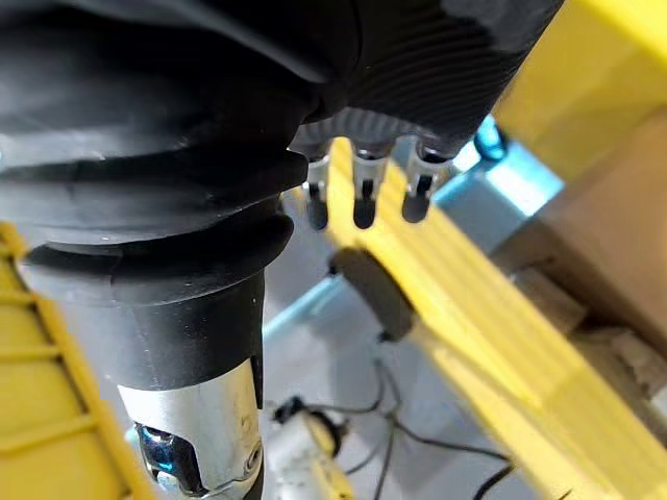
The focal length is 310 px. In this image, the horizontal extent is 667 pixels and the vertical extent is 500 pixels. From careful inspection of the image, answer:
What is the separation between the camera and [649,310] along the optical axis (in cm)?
43.9

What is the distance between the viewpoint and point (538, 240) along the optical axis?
482 millimetres

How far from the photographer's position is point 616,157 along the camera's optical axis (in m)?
0.493

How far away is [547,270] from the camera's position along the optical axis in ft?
1.587

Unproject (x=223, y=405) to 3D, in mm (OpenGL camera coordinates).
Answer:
(-30, -42, -92)

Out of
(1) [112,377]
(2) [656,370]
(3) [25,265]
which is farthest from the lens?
(2) [656,370]

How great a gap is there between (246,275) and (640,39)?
608 millimetres

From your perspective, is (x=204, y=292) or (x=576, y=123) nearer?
(x=204, y=292)

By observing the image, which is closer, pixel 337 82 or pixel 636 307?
pixel 337 82

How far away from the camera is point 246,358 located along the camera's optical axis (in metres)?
0.091

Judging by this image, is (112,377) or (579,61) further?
(579,61)

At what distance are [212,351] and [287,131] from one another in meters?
0.056

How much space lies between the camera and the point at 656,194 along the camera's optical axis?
1.543 feet

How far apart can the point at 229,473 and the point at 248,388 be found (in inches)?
1.45

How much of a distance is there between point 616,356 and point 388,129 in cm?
54.4

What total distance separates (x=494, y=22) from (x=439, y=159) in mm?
78

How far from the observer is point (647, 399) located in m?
0.416

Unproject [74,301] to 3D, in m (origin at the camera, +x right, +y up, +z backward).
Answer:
(-0.049, -0.008, -0.061)

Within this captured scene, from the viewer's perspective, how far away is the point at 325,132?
101mm

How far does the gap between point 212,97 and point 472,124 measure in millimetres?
85

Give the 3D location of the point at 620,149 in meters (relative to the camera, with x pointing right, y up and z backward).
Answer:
(0.475, 0.182, -0.494)

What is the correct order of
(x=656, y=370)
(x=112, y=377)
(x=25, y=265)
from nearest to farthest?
(x=25, y=265) → (x=112, y=377) → (x=656, y=370)

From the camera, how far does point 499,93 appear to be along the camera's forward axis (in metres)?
0.092
